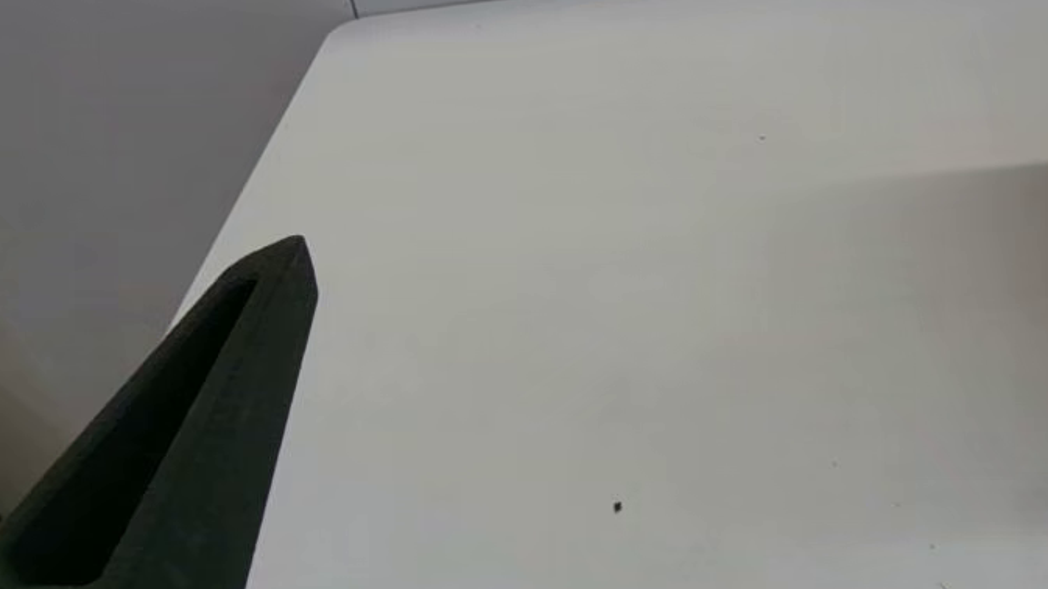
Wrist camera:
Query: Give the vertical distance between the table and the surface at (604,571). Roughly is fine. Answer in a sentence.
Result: It's 0 centimetres up.
